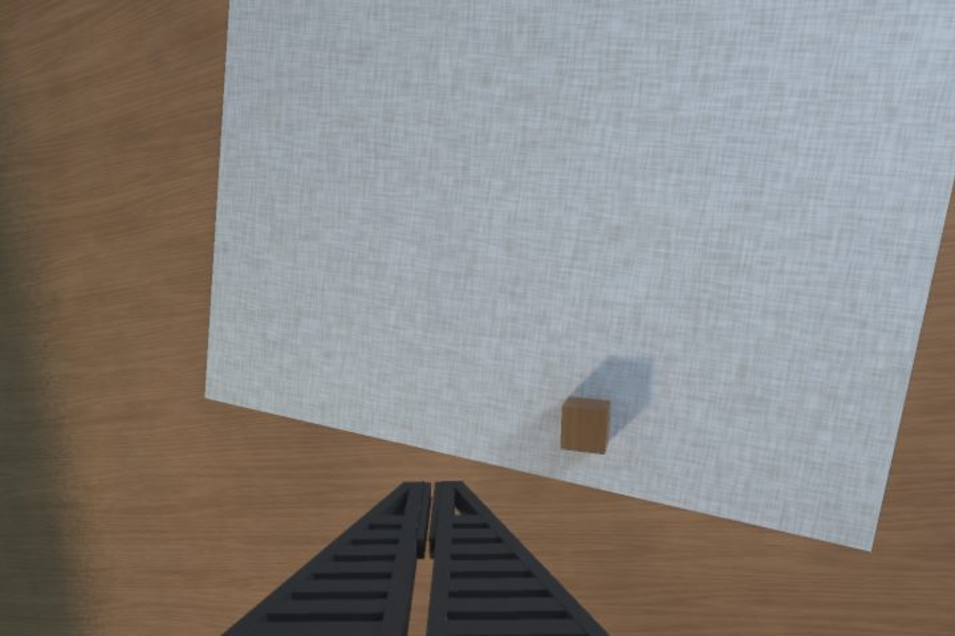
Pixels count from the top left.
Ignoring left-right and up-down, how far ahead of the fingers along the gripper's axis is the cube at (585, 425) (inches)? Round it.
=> 7 inches
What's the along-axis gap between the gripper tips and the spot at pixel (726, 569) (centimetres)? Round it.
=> 17 centimetres
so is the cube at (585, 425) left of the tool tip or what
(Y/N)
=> N
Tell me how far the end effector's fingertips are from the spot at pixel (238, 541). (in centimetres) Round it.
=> 36 centimetres
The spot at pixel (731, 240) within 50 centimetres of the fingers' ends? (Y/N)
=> Y
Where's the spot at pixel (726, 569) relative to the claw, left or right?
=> right
